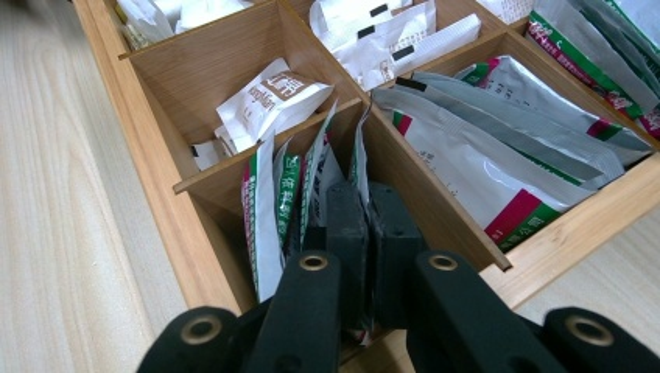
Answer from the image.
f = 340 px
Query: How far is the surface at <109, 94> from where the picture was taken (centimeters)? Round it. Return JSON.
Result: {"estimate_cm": 13}
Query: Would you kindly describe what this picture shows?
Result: A black gripper reaches into a compartment of a wooden organizer filled with white, silver, green and magenta packets, resting on a light wood-grain surface.
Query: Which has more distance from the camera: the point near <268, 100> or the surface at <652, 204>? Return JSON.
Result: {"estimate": "point near <268, 100>"}
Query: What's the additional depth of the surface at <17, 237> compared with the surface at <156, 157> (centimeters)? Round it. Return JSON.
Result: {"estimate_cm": 7}
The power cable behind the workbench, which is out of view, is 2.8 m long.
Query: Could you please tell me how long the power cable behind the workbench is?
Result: The power cable is 2.8 m long.
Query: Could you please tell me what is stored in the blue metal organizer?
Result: The organizer is actually brown and looks wooden, and it holds packets and sachets.
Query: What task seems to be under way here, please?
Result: Picking up or placing a packet
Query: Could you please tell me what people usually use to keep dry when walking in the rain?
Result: An umbrella or raincoat
